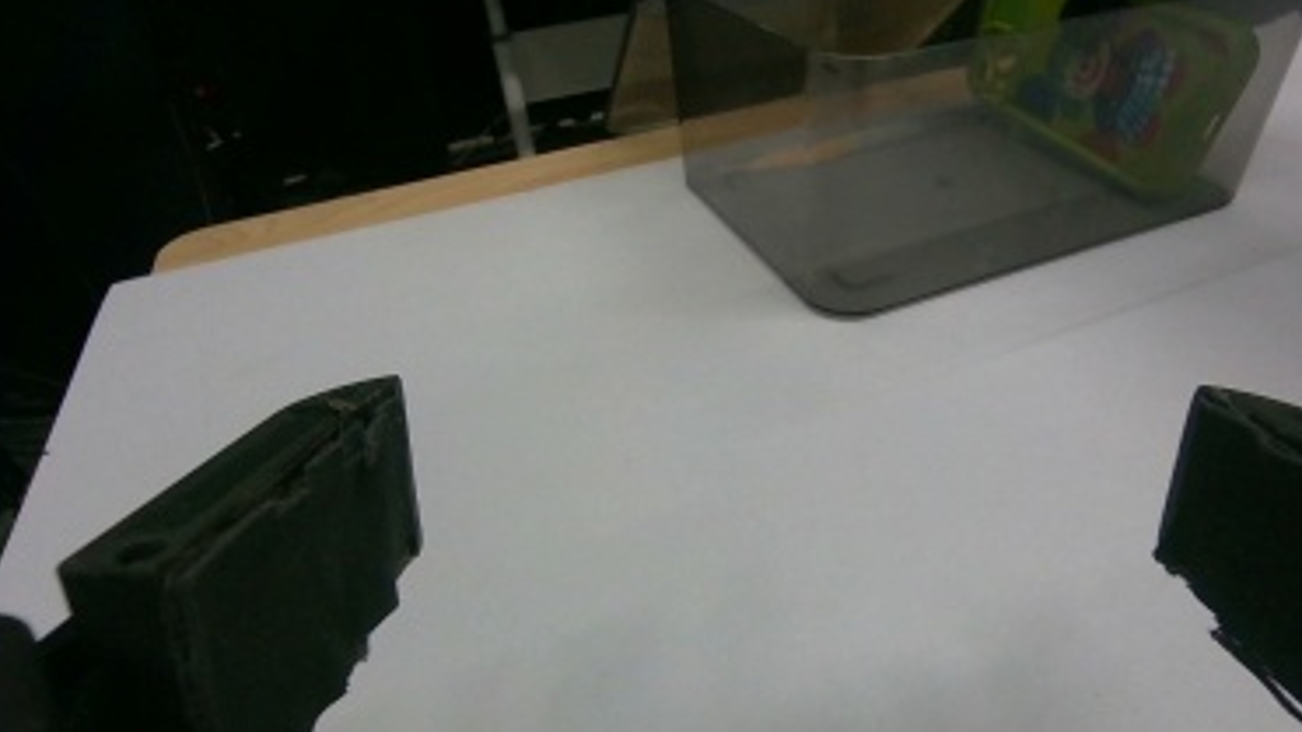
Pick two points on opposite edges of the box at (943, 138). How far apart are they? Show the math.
Real size ≈ 25.2 cm
Edge pixels: (684, 138), (1254, 138)
Apparent size = 1254 − 684 = 570 px
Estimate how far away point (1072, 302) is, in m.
0.298
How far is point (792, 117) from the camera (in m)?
0.265
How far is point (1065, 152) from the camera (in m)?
0.289
